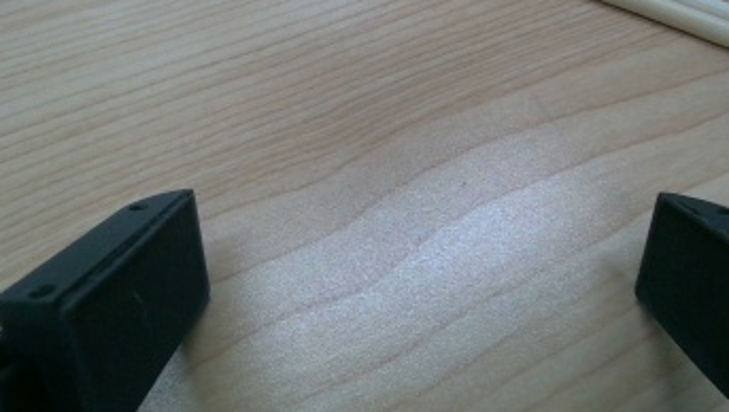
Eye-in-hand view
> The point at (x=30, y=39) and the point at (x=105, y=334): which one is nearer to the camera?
the point at (x=105, y=334)
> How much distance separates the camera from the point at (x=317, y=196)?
approx. 10.8 centimeters
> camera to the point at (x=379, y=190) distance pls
approx. 10.8 centimeters
